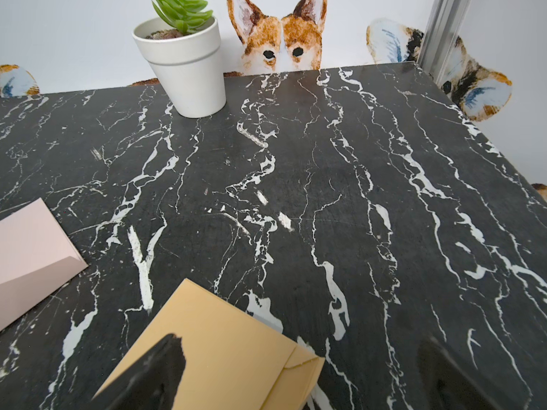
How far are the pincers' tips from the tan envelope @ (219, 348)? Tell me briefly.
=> From the end effector fingertips to the tan envelope @ (219, 348) it is 8.6 cm.
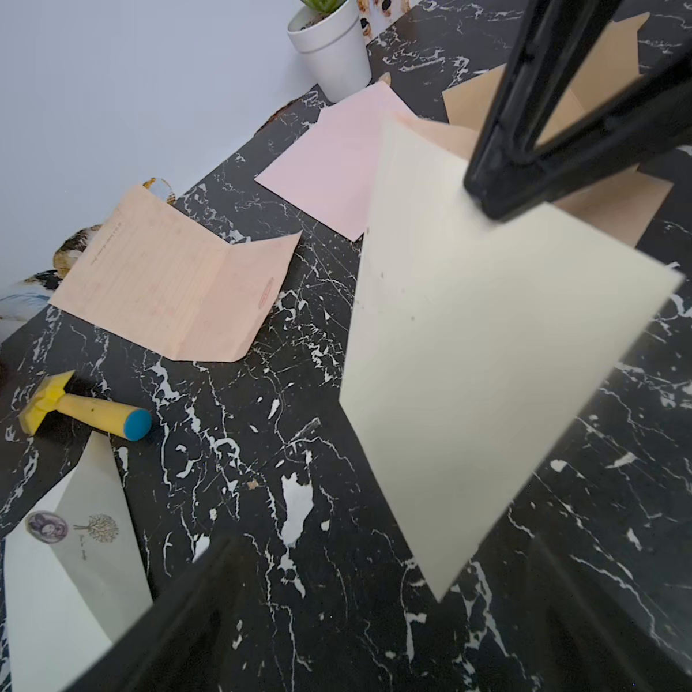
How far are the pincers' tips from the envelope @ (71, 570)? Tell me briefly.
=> From the end effector fingertips to the envelope @ (71, 570) it is 25.0 cm.
